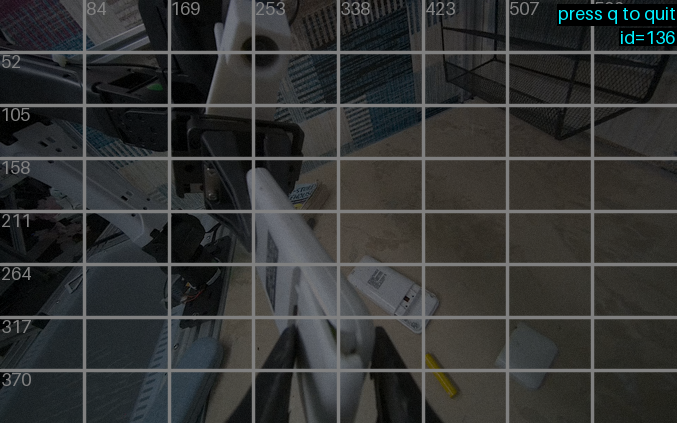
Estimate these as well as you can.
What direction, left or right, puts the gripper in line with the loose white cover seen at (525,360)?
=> right
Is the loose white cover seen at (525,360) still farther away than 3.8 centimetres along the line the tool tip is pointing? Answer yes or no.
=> Yes
